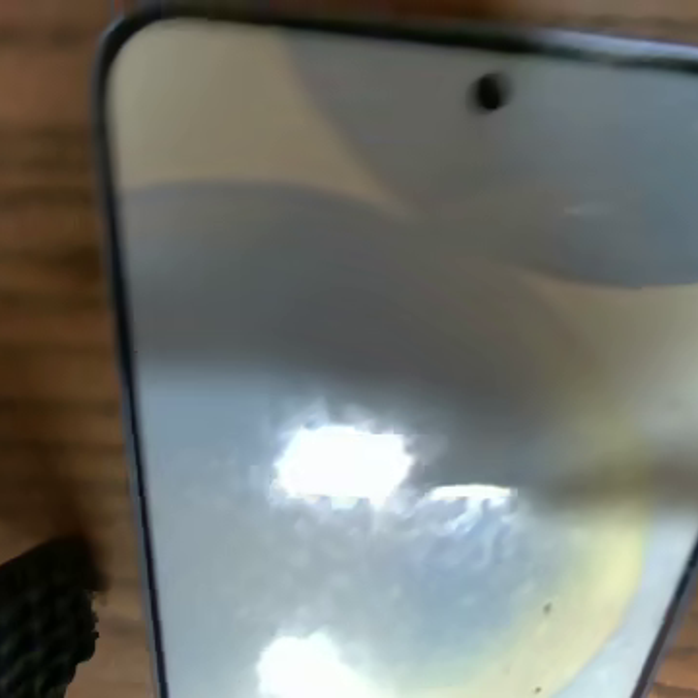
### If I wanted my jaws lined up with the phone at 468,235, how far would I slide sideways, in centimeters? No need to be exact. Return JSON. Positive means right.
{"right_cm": 1}

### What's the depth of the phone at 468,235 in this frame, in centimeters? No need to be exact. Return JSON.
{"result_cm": 7}

